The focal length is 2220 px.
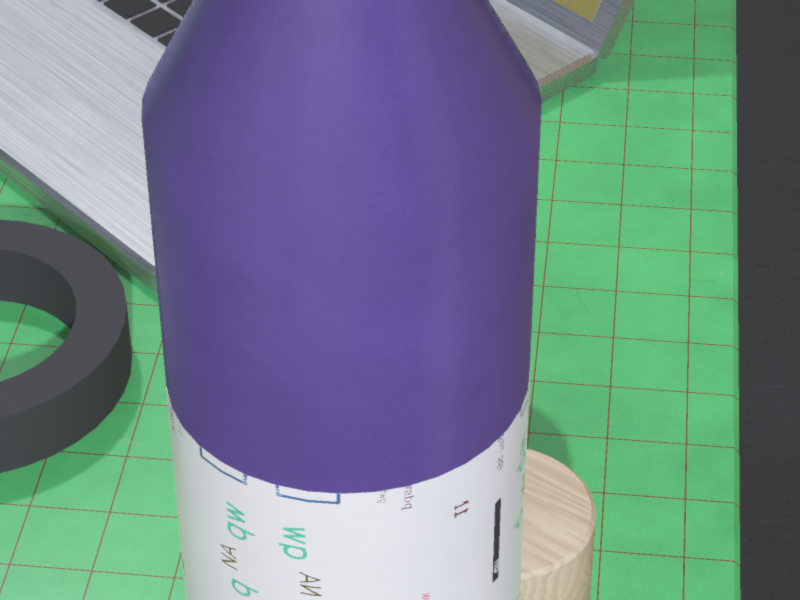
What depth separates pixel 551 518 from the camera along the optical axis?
2.141 ft

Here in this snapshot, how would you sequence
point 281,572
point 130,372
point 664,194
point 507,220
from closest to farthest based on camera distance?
point 507,220
point 281,572
point 130,372
point 664,194

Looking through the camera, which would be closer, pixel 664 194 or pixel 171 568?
pixel 171 568

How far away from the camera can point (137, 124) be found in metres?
0.869

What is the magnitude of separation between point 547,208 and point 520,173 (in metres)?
0.372

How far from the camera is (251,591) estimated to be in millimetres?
532

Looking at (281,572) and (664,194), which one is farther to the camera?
(664,194)

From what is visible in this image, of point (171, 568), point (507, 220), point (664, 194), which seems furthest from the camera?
point (664, 194)

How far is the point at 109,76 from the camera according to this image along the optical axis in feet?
2.937

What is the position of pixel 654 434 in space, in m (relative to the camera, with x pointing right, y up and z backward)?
(0.086, -0.045, -0.746)

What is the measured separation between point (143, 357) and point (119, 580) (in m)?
0.107

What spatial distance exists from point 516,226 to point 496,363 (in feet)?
0.116

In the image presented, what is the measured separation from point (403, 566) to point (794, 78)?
1892 millimetres

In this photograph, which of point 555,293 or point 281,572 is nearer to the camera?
point 281,572

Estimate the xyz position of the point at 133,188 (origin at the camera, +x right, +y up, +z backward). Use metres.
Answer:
(-0.100, 0.042, -0.836)

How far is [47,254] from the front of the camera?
30.90 inches

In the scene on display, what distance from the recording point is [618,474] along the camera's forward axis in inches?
28.79

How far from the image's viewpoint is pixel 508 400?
1.684ft

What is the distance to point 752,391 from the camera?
1.955 meters

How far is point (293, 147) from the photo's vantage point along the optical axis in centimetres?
45.2

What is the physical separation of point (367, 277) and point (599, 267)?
362mm

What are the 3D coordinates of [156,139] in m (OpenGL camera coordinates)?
(-0.052, 0.034, -0.473)

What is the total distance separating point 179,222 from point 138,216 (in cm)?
35.1
